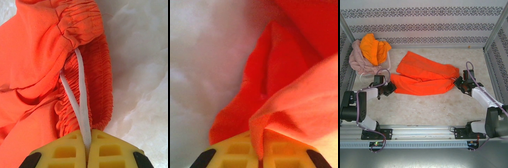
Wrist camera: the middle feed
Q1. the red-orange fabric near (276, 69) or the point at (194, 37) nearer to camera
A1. The point at (194, 37) is nearer the lens.

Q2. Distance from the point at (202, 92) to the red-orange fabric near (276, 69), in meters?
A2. approx 0.051 meters

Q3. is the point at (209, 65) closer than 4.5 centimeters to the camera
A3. no

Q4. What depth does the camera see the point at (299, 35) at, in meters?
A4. About 0.107 meters.

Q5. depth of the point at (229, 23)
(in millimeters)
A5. Maybe 85 millimeters.

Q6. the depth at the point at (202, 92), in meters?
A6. About 0.081 meters.

